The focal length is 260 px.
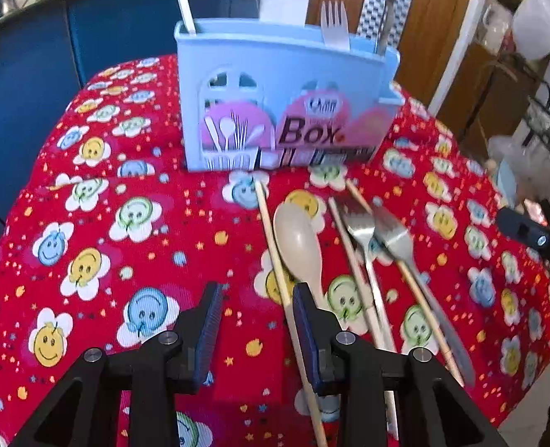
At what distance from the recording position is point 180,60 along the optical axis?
12.7 centimetres

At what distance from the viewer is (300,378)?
0.395ft

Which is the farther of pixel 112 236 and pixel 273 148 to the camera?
pixel 273 148

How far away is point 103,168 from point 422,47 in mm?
1608

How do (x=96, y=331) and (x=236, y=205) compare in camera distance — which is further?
(x=236, y=205)

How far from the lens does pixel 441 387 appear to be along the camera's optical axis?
0.05 m

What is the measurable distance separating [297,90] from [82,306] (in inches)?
7.76

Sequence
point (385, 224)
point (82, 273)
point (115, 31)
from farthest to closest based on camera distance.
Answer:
point (115, 31), point (385, 224), point (82, 273)

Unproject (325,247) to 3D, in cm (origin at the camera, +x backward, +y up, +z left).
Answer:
(-17.2, -1.6, -3.4)

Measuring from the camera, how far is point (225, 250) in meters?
0.16

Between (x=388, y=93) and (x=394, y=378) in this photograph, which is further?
(x=388, y=93)

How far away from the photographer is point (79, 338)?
0.354 feet

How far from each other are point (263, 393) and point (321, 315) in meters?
0.06

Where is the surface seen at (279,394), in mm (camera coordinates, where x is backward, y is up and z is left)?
(-114, -90, -4)

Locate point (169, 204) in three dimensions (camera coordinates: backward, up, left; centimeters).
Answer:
(-17.4, 1.3, 7.6)

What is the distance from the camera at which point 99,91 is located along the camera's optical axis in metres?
0.27

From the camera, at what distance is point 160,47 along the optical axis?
66.5 cm

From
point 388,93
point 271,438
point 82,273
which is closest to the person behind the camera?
point 271,438

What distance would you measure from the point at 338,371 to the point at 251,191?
5.75 inches

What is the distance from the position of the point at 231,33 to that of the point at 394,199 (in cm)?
19.3

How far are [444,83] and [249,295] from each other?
162.5 cm

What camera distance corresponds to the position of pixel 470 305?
0.503 ft

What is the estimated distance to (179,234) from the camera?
16.1cm
